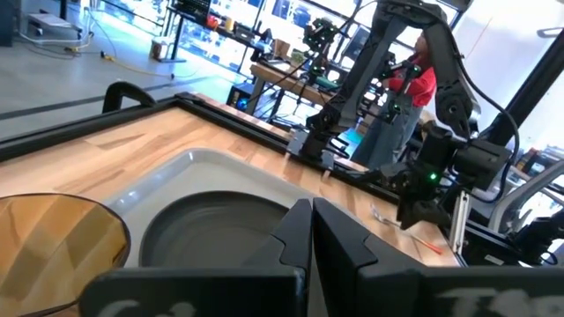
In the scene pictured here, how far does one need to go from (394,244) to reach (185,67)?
4199mm

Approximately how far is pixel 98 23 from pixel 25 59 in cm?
184.5

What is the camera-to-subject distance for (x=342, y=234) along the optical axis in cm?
7.5

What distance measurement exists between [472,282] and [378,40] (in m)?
0.640

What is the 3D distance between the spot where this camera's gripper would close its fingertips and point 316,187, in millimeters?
529

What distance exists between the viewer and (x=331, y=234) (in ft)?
0.250

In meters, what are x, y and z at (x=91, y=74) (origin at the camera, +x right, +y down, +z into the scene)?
(-1.958, -0.882, 2.859)

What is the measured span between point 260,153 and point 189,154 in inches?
7.75

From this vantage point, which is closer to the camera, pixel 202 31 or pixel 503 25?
pixel 503 25

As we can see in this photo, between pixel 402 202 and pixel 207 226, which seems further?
pixel 402 202

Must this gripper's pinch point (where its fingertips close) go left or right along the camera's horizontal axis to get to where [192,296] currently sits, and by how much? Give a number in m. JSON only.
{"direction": "left", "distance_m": 0.022}

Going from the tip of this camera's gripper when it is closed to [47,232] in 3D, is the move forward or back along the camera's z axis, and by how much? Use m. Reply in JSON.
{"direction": "forward", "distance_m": 0.083}

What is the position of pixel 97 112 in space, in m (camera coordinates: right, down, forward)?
(-1.498, -0.394, 2.262)

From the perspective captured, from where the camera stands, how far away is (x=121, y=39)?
410.8 centimetres

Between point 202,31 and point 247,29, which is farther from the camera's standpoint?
point 202,31

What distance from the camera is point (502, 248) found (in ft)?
2.306

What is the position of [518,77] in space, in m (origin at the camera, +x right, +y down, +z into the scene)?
(2.850, -1.020, 3.438)

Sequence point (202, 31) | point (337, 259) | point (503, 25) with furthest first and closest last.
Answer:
1. point (202, 31)
2. point (503, 25)
3. point (337, 259)

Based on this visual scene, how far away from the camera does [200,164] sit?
0.520 meters

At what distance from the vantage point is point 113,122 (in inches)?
19.97

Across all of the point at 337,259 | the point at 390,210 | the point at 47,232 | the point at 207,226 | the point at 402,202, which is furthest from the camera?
the point at 390,210

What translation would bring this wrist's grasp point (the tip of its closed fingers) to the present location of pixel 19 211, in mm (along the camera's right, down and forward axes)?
(-177, 13, 68)

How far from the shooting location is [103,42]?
3.719m

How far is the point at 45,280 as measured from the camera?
0.203m

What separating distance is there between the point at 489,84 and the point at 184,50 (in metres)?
4.159

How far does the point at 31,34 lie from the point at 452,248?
408.0cm

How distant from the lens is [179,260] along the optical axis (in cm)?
31.5
